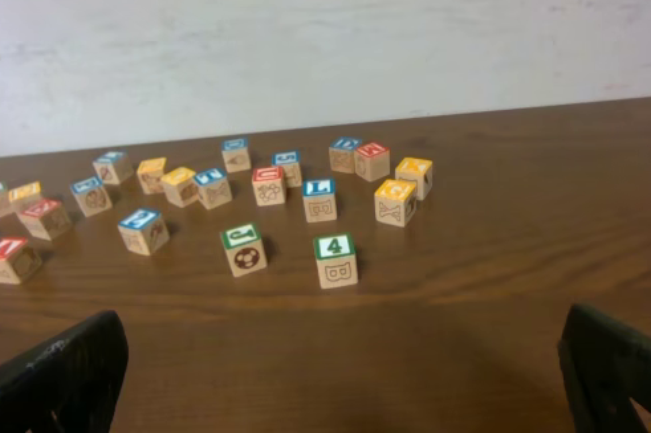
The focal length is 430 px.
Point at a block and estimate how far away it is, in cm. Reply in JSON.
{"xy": [333, 246], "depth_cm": 33.4}
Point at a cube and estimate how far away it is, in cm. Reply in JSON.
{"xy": [145, 233], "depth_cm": 39.1}
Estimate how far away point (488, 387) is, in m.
0.255
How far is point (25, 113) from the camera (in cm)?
60.9
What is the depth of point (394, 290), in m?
0.331
